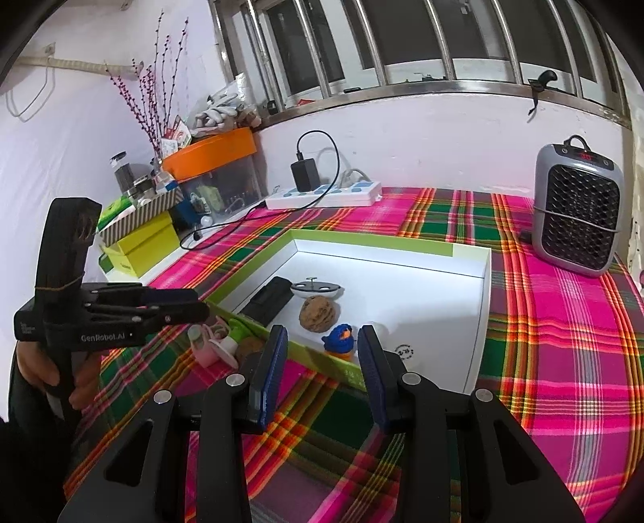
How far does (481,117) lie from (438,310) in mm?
384

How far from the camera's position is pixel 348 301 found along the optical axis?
0.232 metres

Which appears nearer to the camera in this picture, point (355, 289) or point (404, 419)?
point (404, 419)

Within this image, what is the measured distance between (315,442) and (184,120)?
0.690 metres

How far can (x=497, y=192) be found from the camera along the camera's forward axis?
371mm

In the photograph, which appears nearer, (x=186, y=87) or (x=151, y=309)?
(x=151, y=309)

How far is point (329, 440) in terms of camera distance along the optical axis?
0.128m

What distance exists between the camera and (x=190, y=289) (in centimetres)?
22.2

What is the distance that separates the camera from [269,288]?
246 millimetres

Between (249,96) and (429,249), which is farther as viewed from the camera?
(249,96)

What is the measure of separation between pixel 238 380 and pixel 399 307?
166mm

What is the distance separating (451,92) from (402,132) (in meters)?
0.136

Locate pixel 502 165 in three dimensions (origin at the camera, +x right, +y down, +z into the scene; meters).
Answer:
(0.340, -0.195, 0.338)

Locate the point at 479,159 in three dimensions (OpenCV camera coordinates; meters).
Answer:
(0.299, -0.208, 0.362)

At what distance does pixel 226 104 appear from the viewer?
1.589 ft

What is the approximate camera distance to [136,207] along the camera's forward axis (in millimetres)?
622

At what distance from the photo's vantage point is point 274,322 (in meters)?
0.233

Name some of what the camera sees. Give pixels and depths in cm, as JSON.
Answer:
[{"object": "blue bird toy", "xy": [340, 340], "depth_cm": 16.8}]
